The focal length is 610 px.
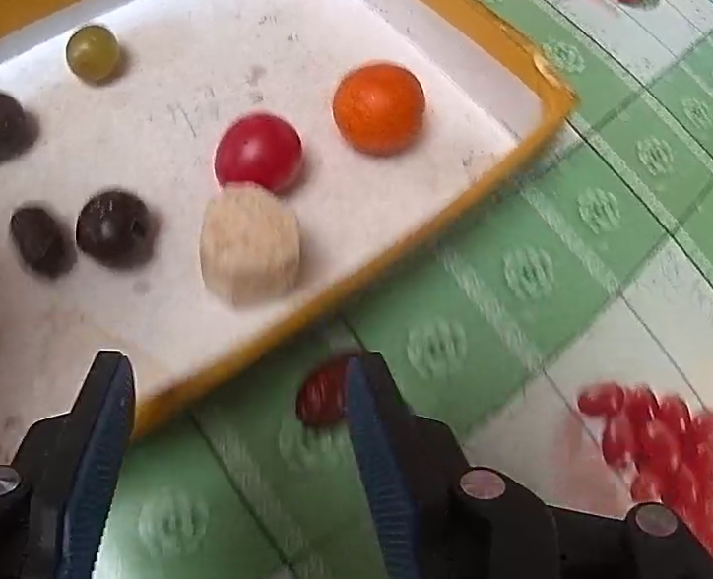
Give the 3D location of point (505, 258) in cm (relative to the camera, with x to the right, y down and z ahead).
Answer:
(5.7, -1.1, 22.4)

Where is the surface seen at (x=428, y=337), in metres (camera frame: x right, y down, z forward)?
(0.025, 0.017, 0.208)

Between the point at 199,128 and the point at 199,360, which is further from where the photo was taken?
the point at 199,128

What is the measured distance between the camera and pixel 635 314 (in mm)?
223

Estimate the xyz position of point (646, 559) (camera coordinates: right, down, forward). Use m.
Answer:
(0.042, 0.038, 0.071)

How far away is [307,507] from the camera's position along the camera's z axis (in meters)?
0.18

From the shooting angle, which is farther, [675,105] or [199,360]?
[675,105]

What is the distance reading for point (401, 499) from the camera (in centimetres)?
8.7

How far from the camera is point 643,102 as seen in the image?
0.890 feet

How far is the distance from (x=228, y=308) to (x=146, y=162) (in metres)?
0.07

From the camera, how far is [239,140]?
0.657 ft

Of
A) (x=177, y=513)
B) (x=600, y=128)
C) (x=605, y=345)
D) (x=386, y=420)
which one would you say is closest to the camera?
(x=386, y=420)

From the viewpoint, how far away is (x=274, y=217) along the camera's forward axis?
0.18 m

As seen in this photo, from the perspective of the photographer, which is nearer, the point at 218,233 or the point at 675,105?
the point at 218,233

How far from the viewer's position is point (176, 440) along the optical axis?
0.18m

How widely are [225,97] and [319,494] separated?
0.16 metres

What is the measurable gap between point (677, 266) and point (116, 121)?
0.799 ft

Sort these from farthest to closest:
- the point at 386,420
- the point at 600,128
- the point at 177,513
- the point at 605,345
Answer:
1. the point at 600,128
2. the point at 605,345
3. the point at 177,513
4. the point at 386,420

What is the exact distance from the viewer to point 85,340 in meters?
0.19

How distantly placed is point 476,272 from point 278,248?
0.265ft

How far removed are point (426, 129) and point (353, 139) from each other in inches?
1.51

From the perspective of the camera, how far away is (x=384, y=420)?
0.334 ft

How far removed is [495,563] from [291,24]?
0.25m
